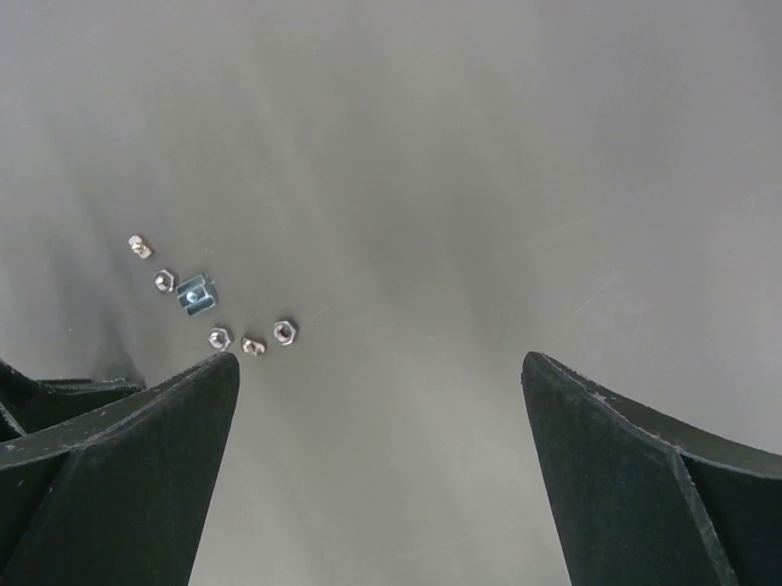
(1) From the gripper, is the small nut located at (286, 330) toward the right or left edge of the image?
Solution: left
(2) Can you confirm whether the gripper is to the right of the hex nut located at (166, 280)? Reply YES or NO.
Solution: YES
